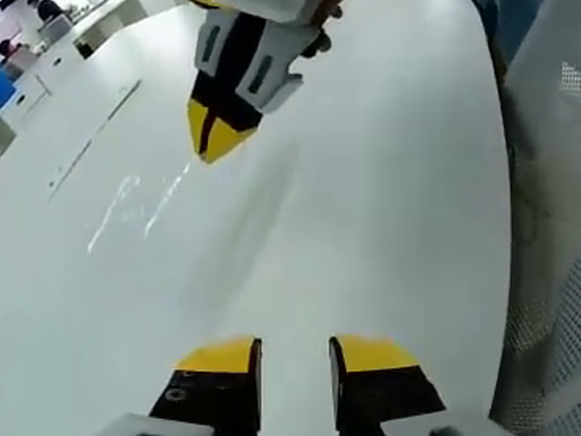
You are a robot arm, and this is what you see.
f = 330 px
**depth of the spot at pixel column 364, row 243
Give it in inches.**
Around 9.2 in.

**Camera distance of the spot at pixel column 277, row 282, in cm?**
That's 24.0 cm.

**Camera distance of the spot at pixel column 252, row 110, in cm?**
22.3 cm from the camera.

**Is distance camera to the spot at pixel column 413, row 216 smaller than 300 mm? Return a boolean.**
true

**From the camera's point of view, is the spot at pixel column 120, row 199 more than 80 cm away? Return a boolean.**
false

